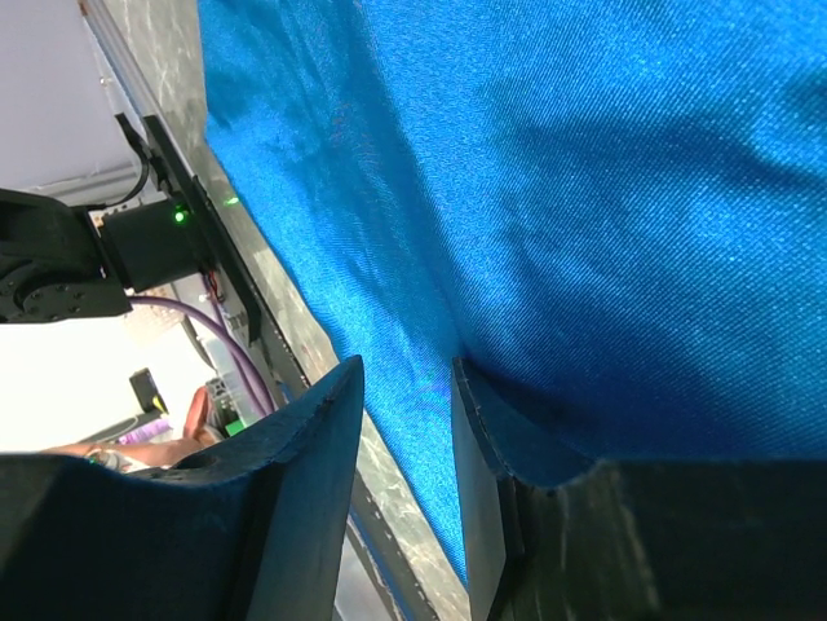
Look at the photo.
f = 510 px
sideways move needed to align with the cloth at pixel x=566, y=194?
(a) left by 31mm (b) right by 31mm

(b) right by 31mm

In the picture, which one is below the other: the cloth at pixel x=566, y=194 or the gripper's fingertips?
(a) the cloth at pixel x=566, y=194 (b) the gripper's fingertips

(b) the gripper's fingertips

